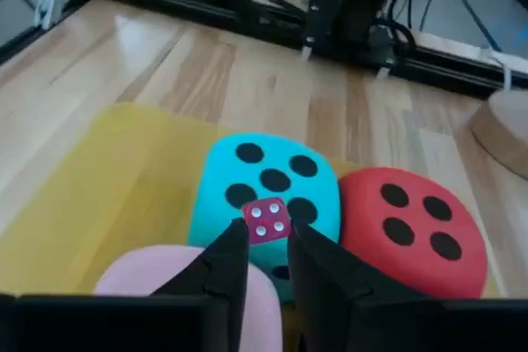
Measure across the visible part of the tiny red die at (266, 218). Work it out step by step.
Actual size ≈ 1.4 cm
Edges: (261, 199), (272, 241)
Apparent size = sqrt((272 - 261)^2 + (241 - 199)^2) = 43 px
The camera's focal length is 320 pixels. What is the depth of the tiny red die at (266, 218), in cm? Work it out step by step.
Distance = focal length * actual size / apparent size = 320 * 1.4 / 43 = 10.4 cm
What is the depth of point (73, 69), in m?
0.34
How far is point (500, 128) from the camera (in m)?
0.35
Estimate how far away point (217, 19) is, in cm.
43.9
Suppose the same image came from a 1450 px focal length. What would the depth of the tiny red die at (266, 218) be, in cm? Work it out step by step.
Distance = focal length * actual size / apparent size = 1450 * 1.4 / 43 = 47.2 cm
